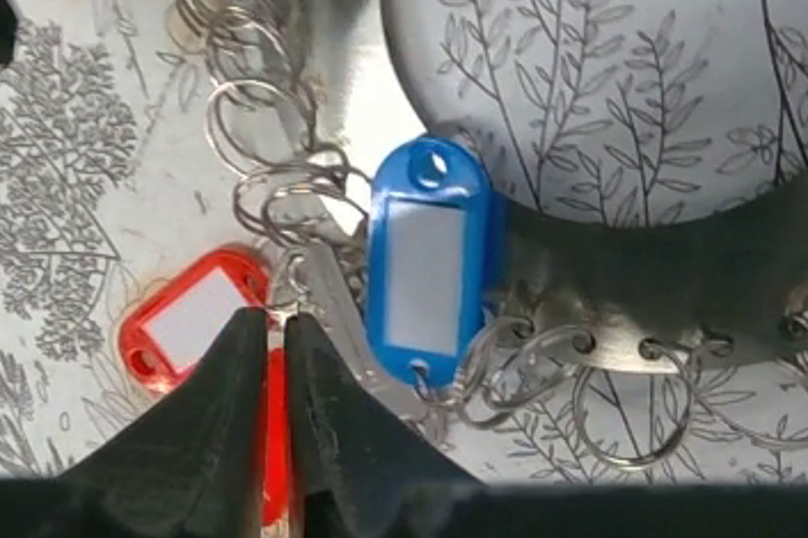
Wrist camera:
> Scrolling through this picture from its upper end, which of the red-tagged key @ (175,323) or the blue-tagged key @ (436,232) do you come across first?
the blue-tagged key
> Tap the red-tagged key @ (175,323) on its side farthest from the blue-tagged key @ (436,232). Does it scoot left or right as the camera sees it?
right
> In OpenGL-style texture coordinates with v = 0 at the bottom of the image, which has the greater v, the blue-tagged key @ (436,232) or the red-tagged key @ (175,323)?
the blue-tagged key
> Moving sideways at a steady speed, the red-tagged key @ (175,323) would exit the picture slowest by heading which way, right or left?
right
